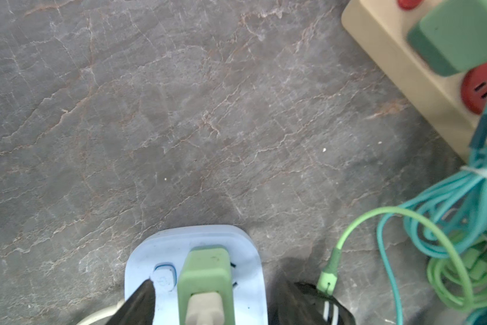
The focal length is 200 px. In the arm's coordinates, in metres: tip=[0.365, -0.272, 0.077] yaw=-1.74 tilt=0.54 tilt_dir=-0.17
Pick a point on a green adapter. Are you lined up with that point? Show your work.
Green adapter: pixel (206, 280)
Going straight down, the gripper lands at: (217, 286)
Error right in the image: about -0.007 m
Error up in the image: about 0.003 m
Image right, in the arm's axes = (cos(yaw), sin(yaw)) = (cos(-1.74), sin(-1.74)) = (-0.168, -0.986)
Image up, in the arm's axes = (-sin(yaw), cos(yaw)) = (0.986, -0.168)
Move = error right * image right + error up * image up = -0.007 * (-0.168, -0.986) + 0.003 * (0.986, -0.168) = (0.004, 0.006) m
Goal = tip + move = (0.365, -0.272) + (0.004, 0.006) = (0.369, -0.266) m
Length of the move = sqrt(0.004^2 + 0.006^2) = 0.007 m
Lined up (within 0.02 m)? 0.007 < 0.02, so yes
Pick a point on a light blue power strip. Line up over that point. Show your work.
Light blue power strip: pixel (255, 271)
Going straight down, the gripper lands at: (217, 286)
Error right in the image: about 0.026 m
Error up in the image: about -0.009 m (measured parallel to the ground, though from here the point appears above the landing spot)
Image right, in the arm's axes = (cos(yaw), sin(yaw)) = (cos(-1.74), sin(-1.74)) = (-0.168, -0.986)
Image up, in the arm's axes = (-sin(yaw), cos(yaw)) = (0.986, -0.168)
Move = error right * image right + error up * image up = 0.026 * (-0.168, -0.986) + (-0.009) * (0.986, -0.168) = (-0.013, -0.024) m
Goal = tip + move = (0.365, -0.272) + (-0.013, -0.024) = (0.352, -0.296) m
Length of the move = sqrt((-0.013)^2 + (-0.024)^2) = 0.027 m
Lined up to begin with (within 0.02 m)? 0.027 >= 0.02, so no
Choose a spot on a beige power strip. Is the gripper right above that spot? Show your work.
Beige power strip: pixel (413, 73)
Going straight down, the gripper lands at: (217, 286)
Error right in the image: about 0.147 m
Error up in the image: about 0.126 m
Image right, in the arm's axes = (cos(yaw), sin(yaw)) = (cos(-1.74), sin(-1.74)) = (-0.168, -0.986)
Image up, in the arm's axes = (-sin(yaw), cos(yaw)) = (0.986, -0.168)
Move = error right * image right + error up * image up = 0.147 * (-0.168, -0.986) + 0.126 * (0.986, -0.168) = (0.100, -0.166) m
Goal = tip + move = (0.365, -0.272) + (0.100, -0.166) = (0.465, -0.438) m
Length of the move = sqrt(0.100^2 + (-0.166)^2) = 0.194 m
Lined up (within 0.02 m)? 0.194 >= 0.02, so no
